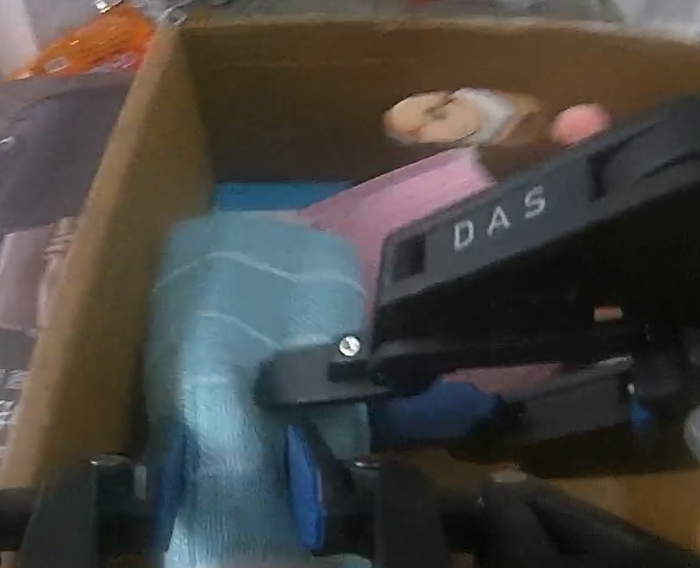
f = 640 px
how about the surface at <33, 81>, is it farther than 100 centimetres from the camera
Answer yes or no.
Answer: no
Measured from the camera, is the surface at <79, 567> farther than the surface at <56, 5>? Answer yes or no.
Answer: no
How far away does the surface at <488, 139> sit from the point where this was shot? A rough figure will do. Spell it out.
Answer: thirty centimetres
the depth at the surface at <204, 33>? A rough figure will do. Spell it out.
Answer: twenty-seven centimetres
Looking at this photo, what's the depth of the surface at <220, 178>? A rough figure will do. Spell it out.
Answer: thirty-two centimetres
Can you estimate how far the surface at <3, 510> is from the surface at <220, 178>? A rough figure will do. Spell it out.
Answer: twenty-six centimetres
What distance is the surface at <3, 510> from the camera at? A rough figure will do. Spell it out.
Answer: eight centimetres
